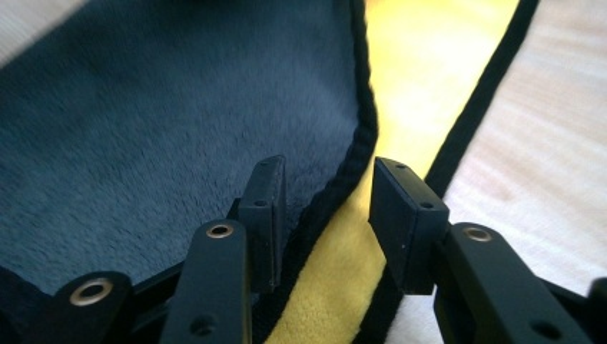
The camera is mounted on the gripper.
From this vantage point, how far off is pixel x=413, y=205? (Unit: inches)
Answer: Around 2.9 inches.
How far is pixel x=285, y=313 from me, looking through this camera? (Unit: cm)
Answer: About 10.3 centimetres from the camera.
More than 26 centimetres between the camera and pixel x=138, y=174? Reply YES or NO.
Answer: NO.
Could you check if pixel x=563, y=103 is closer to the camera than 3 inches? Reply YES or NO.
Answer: NO.
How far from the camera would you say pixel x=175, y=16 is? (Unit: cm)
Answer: 17.2 centimetres, roughly.
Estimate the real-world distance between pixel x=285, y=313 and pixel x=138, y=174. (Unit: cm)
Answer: 7.7 centimetres or so.
